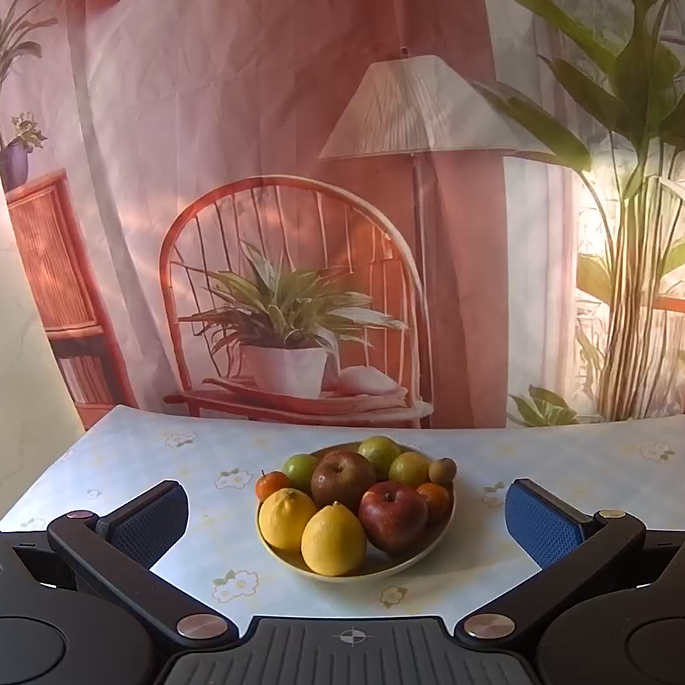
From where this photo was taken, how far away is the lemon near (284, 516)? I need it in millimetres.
approximately 413 millimetres

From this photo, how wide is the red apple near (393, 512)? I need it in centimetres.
approximately 6.0 centimetres

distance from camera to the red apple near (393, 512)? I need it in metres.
approximately 0.397 metres

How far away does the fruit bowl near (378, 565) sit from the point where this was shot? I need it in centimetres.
approximately 40.6 centimetres

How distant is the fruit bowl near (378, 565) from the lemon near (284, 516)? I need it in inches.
approximately 3.7 inches

